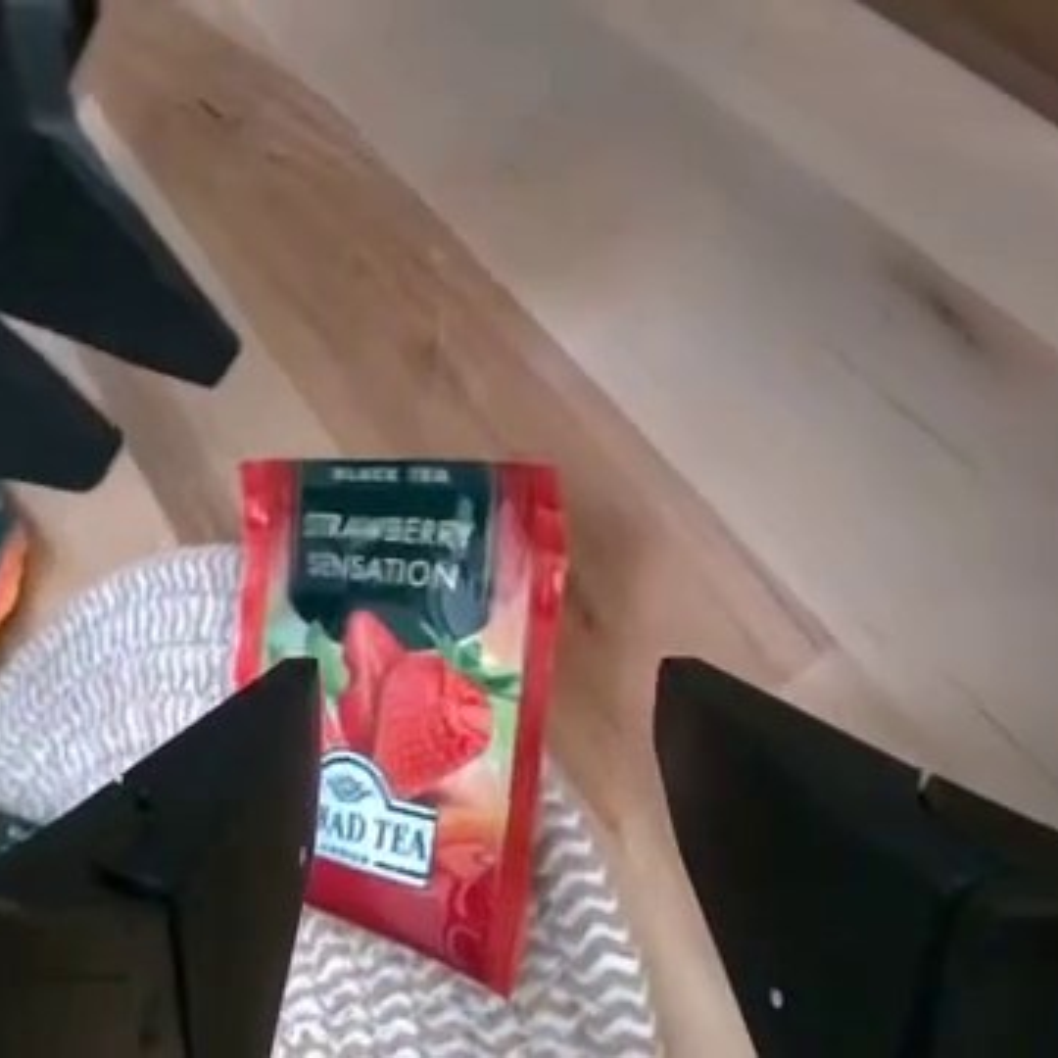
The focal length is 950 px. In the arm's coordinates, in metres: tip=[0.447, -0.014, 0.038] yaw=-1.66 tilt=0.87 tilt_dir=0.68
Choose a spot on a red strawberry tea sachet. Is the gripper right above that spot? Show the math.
Red strawberry tea sachet: pixel (398, 706)
Spot straight below the gripper: (658, 701)
Error right in the image ~ -0.035 m
Error up in the image ~ 0.000 m
Image right, in the arm's axes = (cos(yaw), sin(yaw)) = (cos(-1.66), sin(-1.66)) = (-0.089, -0.996)
Image up, in the arm's axes = (-sin(yaw), cos(yaw)) = (0.996, -0.089)
Move = error right * image right + error up * image up = -0.035 * (-0.089, -0.996) + 0.000 * (0.996, -0.089) = (0.003, 0.035) m
Goal = tip + move = (0.447, -0.014) + (0.003, 0.035) = (0.450, 0.021) m
Distance to move = sqrt(0.003**2 + 0.035**2) = 0.035 m
Lined up (within 0.02 m)? 0.035 >= 0.02, so no
